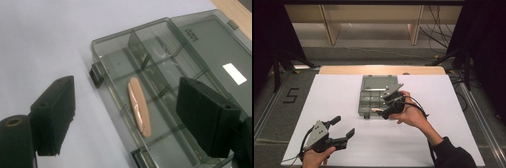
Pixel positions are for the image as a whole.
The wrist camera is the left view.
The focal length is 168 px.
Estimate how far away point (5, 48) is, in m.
0.255
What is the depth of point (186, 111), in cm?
9.0
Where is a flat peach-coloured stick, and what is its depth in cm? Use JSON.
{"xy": [139, 107], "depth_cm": 21.9}
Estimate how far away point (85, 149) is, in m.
0.202
